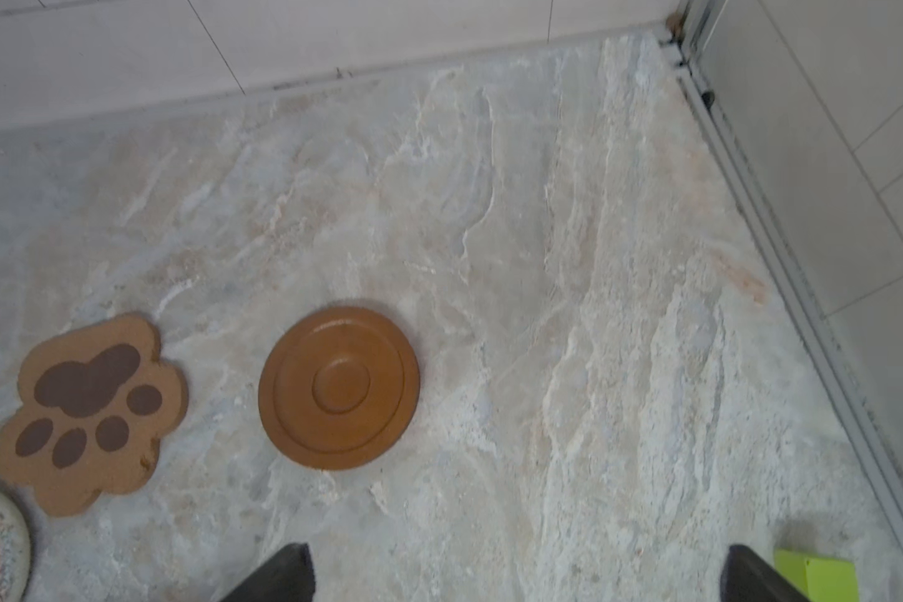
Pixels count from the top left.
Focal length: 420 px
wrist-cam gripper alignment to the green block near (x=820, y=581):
7 inches right / 6 inches down
